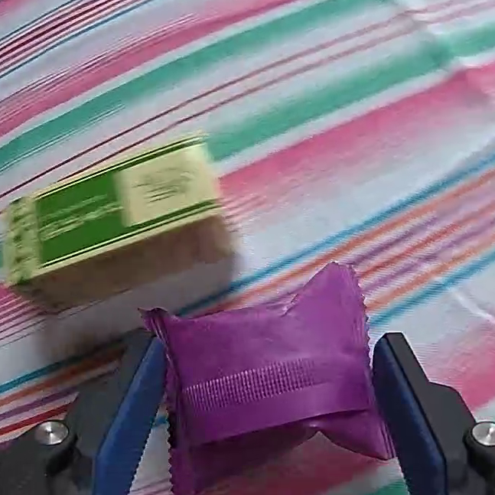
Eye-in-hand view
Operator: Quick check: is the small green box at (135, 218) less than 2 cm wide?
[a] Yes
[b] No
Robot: b
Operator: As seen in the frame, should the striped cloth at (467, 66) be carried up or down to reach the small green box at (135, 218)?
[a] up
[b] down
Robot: b
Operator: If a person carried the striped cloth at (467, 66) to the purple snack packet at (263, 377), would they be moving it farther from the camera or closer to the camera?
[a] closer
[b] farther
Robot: a
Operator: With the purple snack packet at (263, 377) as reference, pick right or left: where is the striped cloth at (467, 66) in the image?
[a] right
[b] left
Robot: a
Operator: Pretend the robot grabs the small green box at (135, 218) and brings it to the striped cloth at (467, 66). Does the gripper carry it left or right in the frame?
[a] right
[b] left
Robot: a
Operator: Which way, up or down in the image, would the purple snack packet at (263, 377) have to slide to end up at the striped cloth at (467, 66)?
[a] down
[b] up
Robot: b
